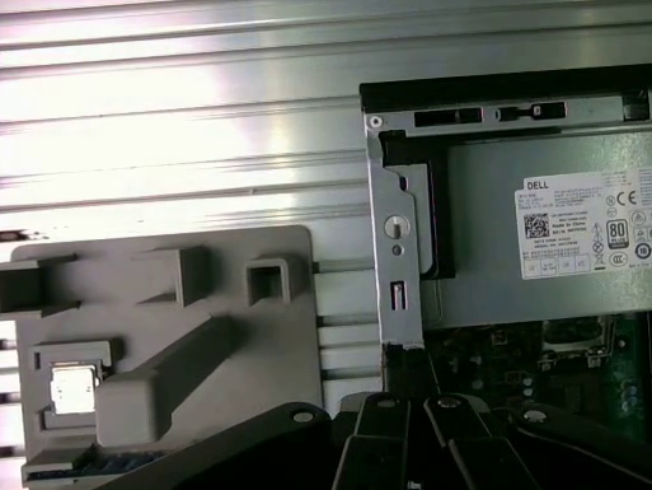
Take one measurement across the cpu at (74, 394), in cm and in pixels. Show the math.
Actual size ≈ 3.5 cm
Opposite edges: (74, 364), (74, 414)
Size in pixels = 414 - 364 = 50 px
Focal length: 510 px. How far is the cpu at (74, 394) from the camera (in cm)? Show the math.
Distance = focal length * actual size / size in pixels = 510 * 3.5 / 50 = 35.7 cm
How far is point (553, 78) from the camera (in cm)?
20.0
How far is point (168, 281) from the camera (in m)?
0.36
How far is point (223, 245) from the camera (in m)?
0.36
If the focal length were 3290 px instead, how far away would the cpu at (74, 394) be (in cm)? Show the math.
Distance = focal length * actual size / size in pixels = 3290 * 3.5 / 50 = 230.3 cm
